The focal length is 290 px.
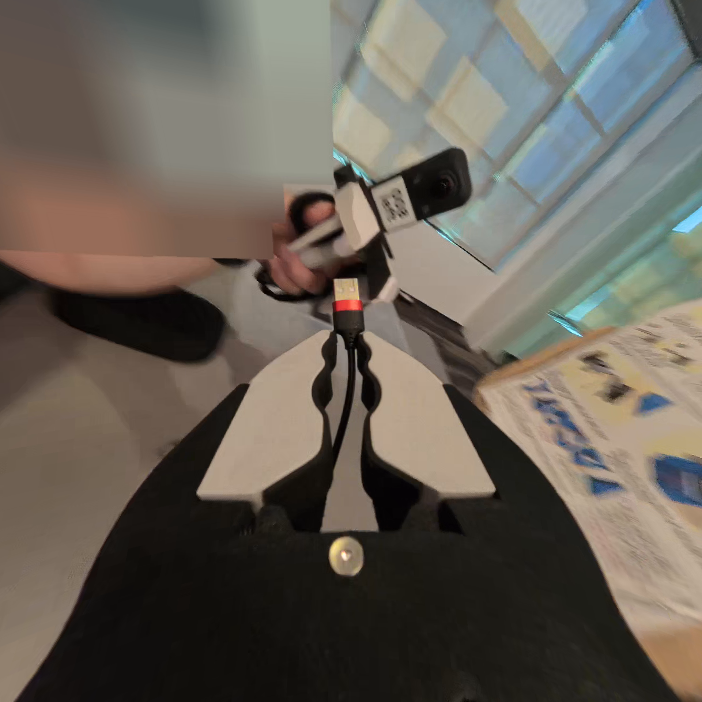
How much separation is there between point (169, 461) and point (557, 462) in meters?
0.43

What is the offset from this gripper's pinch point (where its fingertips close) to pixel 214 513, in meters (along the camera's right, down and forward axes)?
(-0.027, 0.040, -0.085)

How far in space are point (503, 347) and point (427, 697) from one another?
12.951 ft

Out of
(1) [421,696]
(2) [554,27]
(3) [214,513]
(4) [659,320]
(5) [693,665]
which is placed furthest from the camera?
(2) [554,27]

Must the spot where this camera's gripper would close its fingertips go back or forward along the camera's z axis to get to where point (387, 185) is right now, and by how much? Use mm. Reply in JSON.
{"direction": "forward", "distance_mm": 114}

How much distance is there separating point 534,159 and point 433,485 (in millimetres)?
3511

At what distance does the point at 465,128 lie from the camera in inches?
96.24

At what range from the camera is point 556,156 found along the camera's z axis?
263.7 cm

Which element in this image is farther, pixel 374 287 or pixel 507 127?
pixel 507 127

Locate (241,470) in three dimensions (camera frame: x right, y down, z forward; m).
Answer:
(-0.026, 0.028, 0.069)

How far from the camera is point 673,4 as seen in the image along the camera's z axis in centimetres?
204.6

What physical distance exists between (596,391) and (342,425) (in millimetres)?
401

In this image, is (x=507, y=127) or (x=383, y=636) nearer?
(x=383, y=636)

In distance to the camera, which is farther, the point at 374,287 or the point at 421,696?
the point at 374,287

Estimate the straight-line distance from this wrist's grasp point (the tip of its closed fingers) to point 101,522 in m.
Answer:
0.27

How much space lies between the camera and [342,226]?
0.17m

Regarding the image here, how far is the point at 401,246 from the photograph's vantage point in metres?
3.00

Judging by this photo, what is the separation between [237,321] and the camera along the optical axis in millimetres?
488

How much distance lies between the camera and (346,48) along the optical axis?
6.813 ft

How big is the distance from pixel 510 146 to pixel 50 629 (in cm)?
345.2

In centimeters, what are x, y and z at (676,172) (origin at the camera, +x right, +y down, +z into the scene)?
(257.5, -141.1, 233.2)

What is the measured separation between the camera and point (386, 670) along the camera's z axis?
0.04m

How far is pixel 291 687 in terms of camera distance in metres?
0.04

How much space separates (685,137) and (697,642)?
3.74 metres

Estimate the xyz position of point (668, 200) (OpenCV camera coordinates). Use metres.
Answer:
(2.784, -1.317, 2.585)

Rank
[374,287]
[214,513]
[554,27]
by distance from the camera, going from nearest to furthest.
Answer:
[214,513], [374,287], [554,27]

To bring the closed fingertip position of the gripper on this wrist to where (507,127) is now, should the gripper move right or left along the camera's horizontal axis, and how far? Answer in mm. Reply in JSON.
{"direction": "right", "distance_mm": 1312}
